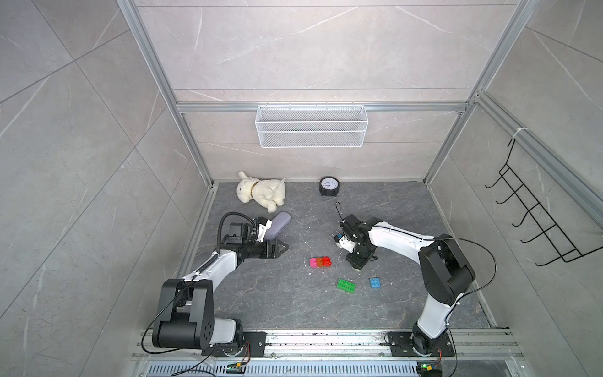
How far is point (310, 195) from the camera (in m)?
1.166
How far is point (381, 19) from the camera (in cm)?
72.1
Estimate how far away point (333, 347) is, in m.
0.755
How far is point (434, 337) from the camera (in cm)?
62.6
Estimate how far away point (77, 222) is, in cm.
55.9
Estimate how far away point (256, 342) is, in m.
0.752
